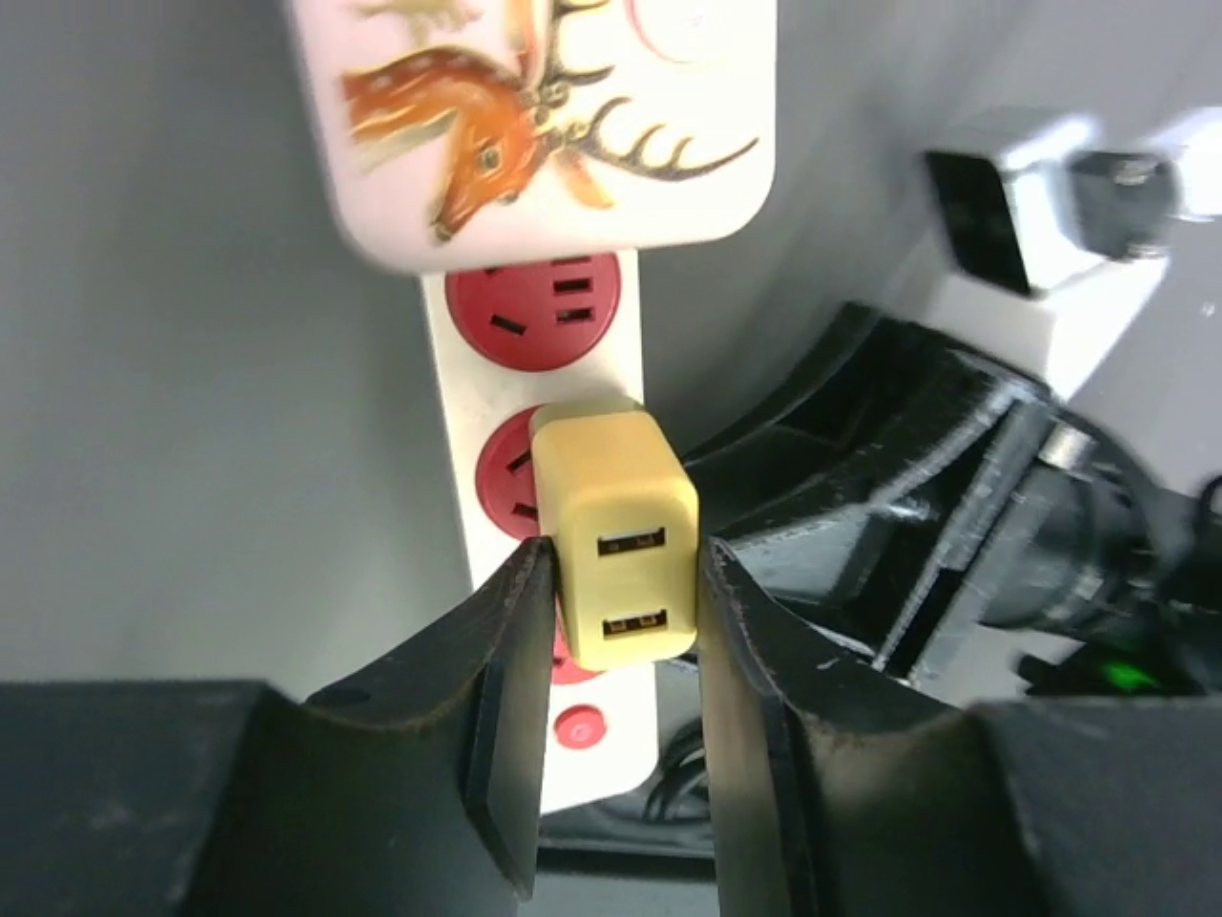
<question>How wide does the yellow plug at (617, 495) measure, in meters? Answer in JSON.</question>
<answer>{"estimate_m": 0.03}</answer>
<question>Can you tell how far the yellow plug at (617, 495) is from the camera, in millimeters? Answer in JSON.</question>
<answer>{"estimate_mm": 130}</answer>
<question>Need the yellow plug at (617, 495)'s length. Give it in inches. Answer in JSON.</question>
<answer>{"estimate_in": 2}</answer>
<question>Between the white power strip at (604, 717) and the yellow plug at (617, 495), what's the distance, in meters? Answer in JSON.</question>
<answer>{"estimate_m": 0.09}</answer>
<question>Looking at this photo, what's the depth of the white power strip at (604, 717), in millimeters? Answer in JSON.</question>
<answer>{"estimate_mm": 200}</answer>
